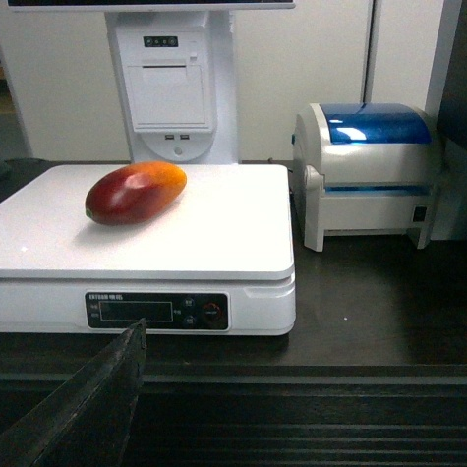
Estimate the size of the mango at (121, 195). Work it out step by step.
Physical span ≈ 10.8 cm
Endpoints: (84, 203), (185, 183)
Span in the image = √((185 - 84)² + (203 - 183)²) = 103 px
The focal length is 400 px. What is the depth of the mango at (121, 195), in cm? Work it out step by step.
Depth = focal length · physical span / span in the image = 400 · 10.8 / 103 = 41.9 cm
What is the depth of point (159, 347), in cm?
38.5
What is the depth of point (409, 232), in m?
0.55
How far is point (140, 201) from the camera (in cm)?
39.8
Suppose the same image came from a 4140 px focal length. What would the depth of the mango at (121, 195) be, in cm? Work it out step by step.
Depth = focal length · physical span / span in the image = 4140 · 10.8 / 103 = 434.1 cm
